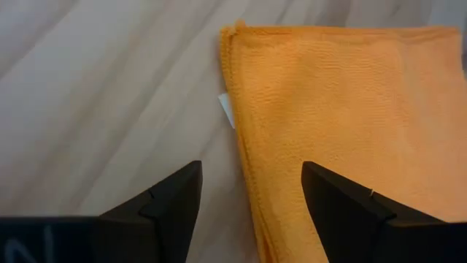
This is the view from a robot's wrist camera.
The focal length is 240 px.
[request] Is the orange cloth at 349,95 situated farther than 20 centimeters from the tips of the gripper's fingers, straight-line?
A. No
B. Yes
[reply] A
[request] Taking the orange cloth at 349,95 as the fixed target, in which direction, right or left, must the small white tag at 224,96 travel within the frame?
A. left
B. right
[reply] B
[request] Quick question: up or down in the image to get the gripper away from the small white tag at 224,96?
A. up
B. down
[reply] B
